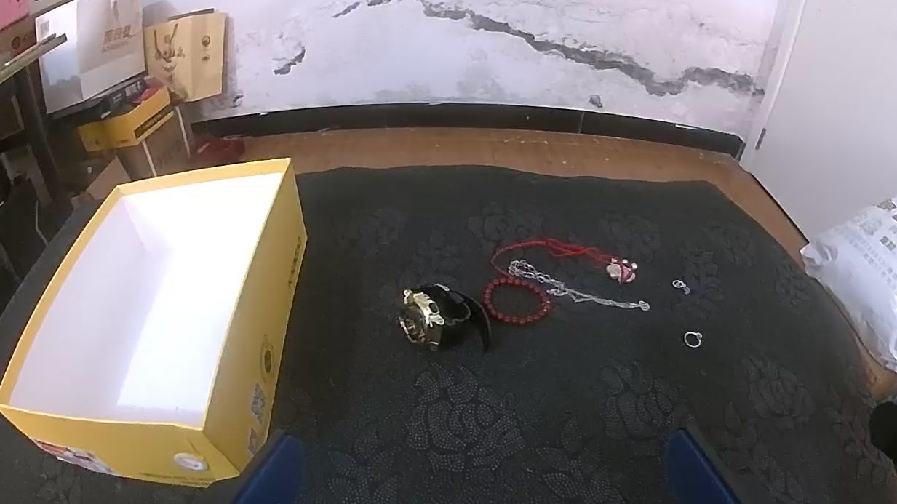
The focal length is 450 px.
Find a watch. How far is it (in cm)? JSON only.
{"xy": [435, 314], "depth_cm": 37.7}
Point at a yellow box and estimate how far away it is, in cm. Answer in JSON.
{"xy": [144, 366], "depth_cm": 35.4}
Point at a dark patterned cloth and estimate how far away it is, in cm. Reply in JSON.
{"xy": [476, 494], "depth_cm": 31.2}
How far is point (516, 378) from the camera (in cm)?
38.8
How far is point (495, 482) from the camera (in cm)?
32.0
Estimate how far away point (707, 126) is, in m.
1.745
